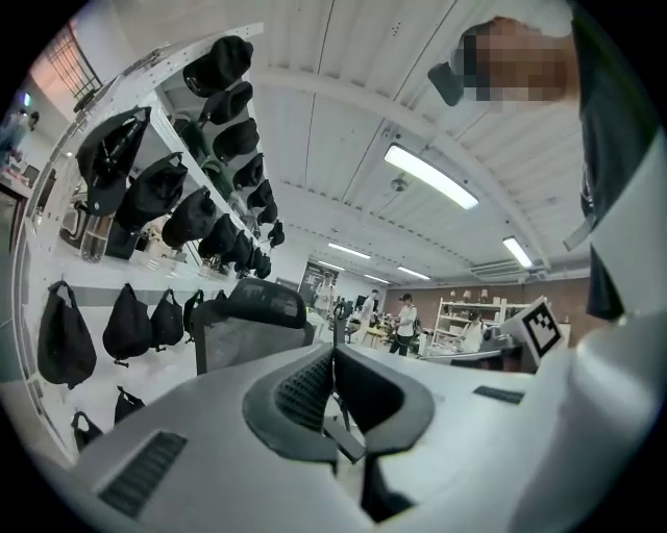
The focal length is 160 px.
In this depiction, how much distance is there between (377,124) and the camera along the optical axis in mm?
1297

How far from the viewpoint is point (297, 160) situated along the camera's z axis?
2148 mm

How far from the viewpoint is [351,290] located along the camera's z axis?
17.014 ft

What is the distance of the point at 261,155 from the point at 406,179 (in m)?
1.55

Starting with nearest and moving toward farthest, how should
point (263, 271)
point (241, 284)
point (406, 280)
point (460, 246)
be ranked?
point (241, 284), point (263, 271), point (460, 246), point (406, 280)

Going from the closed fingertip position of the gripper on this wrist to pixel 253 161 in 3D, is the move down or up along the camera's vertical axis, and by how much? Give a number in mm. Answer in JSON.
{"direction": "up", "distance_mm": 642}

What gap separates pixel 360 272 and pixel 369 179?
330.7cm

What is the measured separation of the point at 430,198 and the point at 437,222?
708 mm

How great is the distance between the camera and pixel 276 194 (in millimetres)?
3187

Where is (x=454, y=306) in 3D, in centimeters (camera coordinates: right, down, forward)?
(359.7, 116.4, 388.4)

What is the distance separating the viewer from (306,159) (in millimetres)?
2093

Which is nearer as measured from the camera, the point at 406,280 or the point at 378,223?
the point at 378,223

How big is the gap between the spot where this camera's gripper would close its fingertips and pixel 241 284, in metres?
0.57

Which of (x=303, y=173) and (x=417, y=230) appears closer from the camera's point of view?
(x=303, y=173)

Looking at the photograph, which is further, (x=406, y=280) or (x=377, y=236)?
(x=406, y=280)

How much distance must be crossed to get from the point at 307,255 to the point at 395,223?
3082 millimetres

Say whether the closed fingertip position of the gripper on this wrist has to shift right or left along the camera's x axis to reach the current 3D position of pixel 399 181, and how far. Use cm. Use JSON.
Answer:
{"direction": "right", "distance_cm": 75.1}

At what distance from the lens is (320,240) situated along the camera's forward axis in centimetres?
482.4

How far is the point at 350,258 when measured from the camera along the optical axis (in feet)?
16.37

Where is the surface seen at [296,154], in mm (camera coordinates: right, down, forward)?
(-532, -1674, 2017)

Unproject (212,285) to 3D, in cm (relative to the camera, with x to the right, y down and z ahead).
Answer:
(-72.7, 11.3, 81.5)

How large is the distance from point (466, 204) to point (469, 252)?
2.42 metres

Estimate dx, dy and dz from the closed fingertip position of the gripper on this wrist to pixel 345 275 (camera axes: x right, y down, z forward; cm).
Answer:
(42.2, 22.0, 505.6)

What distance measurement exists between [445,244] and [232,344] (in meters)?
4.11

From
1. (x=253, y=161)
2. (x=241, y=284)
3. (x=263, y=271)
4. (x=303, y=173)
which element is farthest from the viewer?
(x=303, y=173)

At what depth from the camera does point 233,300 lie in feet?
1.74

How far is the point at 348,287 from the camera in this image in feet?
16.98
